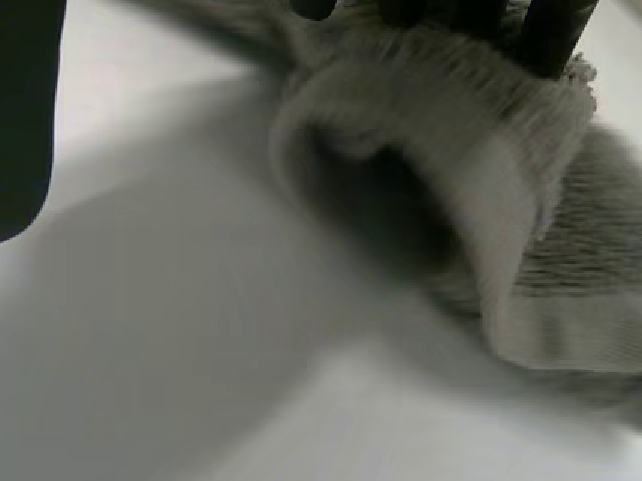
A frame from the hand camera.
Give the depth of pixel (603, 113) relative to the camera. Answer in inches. Roughly 15.3 in.
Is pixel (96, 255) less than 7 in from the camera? Yes.
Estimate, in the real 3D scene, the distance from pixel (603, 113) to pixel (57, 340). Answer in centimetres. Roughly 37.1 cm.
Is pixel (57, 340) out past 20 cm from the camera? No.
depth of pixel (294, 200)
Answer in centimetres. Roughly 18.6 cm.
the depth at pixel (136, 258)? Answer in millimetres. Roughly 150 mm.
